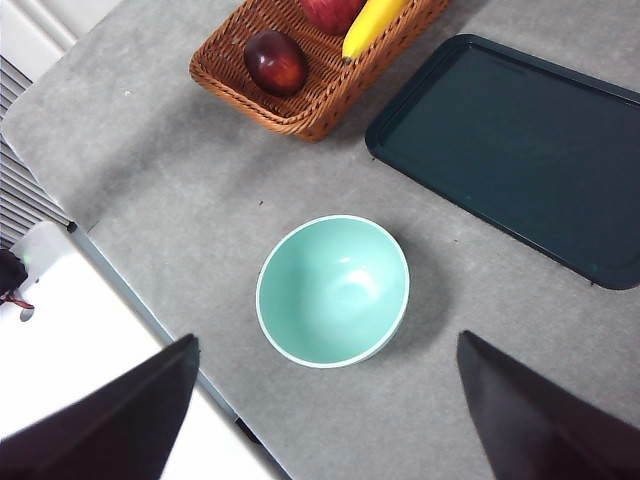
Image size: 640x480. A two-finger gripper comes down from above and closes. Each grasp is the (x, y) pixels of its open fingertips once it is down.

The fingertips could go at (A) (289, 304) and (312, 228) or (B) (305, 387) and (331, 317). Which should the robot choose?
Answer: B

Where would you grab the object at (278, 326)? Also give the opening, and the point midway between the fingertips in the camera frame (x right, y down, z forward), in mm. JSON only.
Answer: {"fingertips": [[275, 359], [316, 318]], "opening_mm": 46, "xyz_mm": [-26, 82, 365]}

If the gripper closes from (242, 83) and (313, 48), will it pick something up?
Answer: Yes

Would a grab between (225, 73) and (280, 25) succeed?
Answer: No

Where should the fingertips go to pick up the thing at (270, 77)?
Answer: [[257, 98], [294, 35]]

